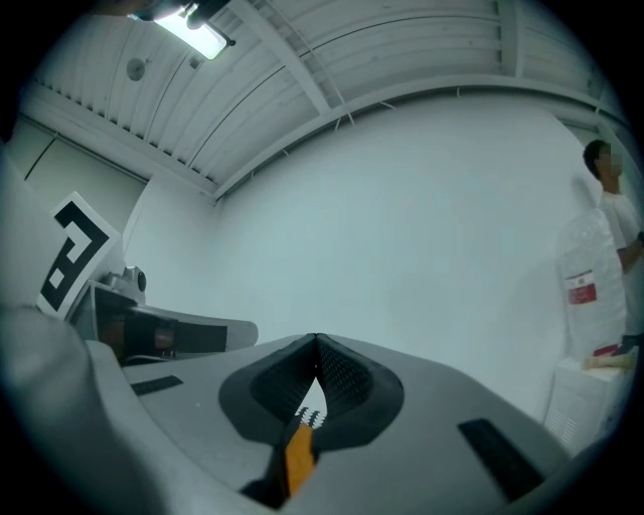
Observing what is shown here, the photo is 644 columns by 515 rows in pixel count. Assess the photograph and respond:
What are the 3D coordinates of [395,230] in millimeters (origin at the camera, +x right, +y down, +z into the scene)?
(336, -120, 651)

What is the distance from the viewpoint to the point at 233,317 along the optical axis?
1000 millimetres

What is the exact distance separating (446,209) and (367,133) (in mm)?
856

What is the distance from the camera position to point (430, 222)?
58.1cm

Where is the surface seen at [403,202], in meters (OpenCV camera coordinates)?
(0.395, -0.267, 0.672)

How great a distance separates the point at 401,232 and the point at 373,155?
0.589 meters

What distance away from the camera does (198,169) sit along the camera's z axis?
150.0cm

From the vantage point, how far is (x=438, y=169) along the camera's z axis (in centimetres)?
62.1

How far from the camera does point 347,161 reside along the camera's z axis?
36.93 inches

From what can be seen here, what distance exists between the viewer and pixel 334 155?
1.024 m

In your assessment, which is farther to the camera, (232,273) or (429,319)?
(232,273)

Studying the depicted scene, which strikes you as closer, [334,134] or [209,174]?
[334,134]

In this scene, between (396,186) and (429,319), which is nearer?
(429,319)

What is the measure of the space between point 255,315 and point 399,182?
1165mm

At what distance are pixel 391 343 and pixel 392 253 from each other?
0.368m

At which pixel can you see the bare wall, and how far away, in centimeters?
(403, 221), 64.6 centimeters

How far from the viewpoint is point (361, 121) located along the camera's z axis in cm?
103.3

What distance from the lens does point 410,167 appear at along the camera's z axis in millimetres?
704
